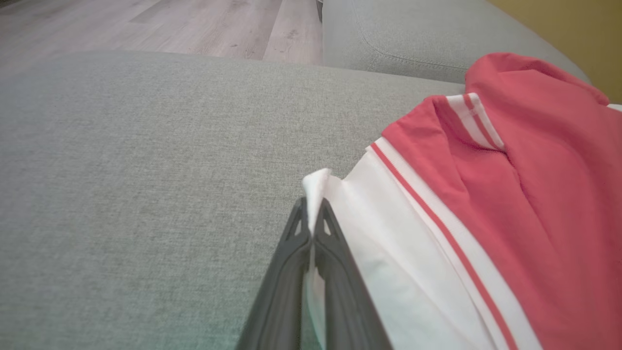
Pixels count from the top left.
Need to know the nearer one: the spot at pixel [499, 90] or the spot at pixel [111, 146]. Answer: The spot at pixel [111, 146].
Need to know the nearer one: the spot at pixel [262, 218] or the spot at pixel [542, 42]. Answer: The spot at pixel [262, 218].
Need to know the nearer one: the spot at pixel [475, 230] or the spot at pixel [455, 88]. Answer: The spot at pixel [475, 230].
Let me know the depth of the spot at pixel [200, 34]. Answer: About 113.0 cm.
